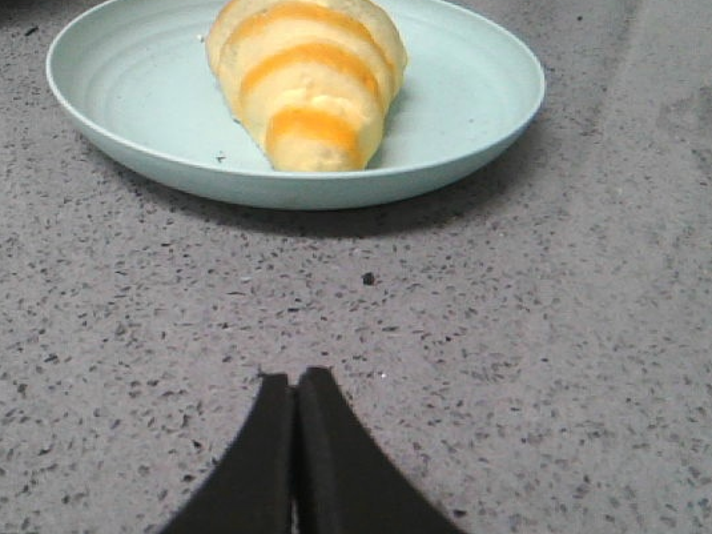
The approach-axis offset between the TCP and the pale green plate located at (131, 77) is 20.6 cm.
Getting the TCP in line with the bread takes 0.3 cm right and 5.1 cm up.
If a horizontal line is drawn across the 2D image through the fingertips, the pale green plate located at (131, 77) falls above it.
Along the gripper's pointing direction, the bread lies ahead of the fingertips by 15.1 cm.
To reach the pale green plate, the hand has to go left.
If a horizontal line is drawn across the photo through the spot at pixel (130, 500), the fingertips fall above it.
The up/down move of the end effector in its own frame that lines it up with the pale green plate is 3.7 cm up.
